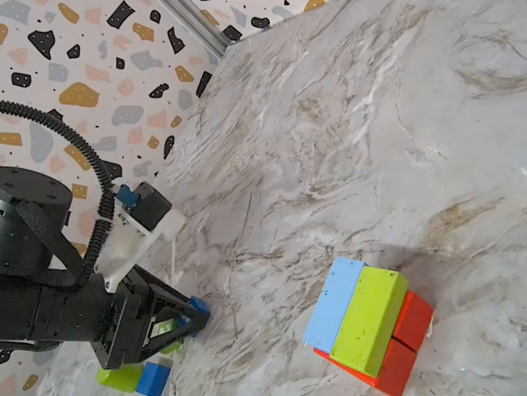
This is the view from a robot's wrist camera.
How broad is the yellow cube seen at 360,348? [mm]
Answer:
31
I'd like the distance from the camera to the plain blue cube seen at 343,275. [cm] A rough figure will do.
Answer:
30
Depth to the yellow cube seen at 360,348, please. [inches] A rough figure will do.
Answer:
10
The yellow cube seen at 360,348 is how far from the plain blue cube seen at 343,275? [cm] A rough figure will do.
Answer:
5
